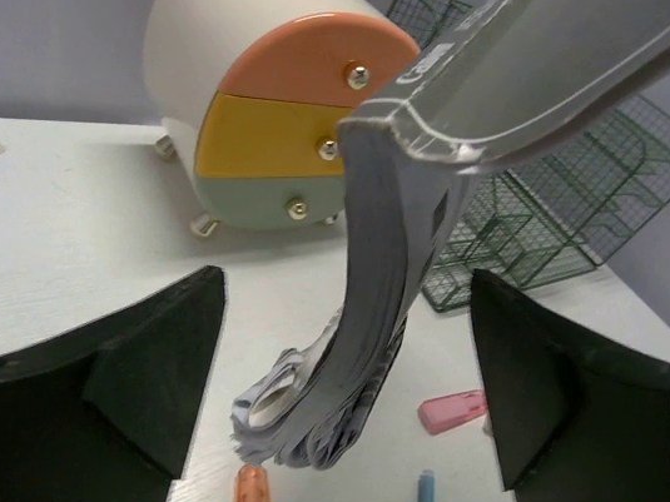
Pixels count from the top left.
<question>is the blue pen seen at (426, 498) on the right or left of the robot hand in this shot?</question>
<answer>Right</answer>
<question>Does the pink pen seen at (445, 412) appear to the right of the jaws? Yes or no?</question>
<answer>Yes</answer>
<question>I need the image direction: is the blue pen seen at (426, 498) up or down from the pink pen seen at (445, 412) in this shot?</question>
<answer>Down</answer>
